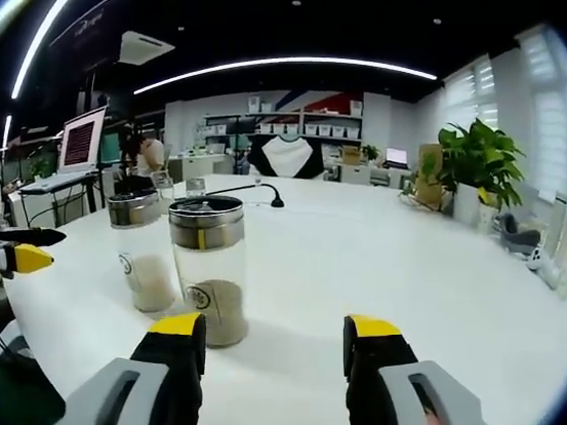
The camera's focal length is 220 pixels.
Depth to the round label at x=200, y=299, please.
13.5 cm
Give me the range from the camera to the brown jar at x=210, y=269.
13.1 cm
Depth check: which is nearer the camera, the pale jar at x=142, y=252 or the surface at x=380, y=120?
the pale jar at x=142, y=252
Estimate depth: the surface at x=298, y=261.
31.3 cm
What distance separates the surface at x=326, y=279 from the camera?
26.9 cm
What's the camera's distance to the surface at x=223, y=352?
15.0 cm
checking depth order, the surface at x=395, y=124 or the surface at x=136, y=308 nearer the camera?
the surface at x=136, y=308
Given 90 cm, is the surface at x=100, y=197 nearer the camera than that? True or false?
false
